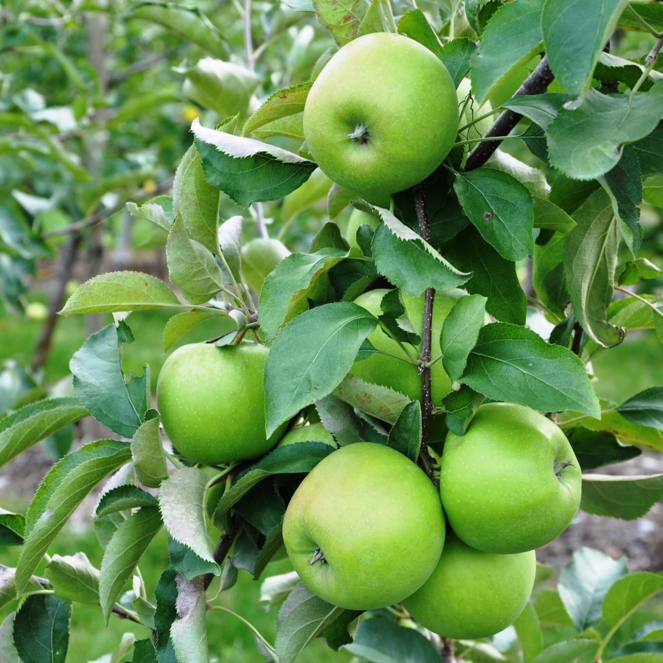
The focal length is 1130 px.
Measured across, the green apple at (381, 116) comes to 8 centimeters.
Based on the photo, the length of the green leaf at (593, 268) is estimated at 8 centimeters.
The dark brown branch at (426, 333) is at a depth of 56 centimeters.
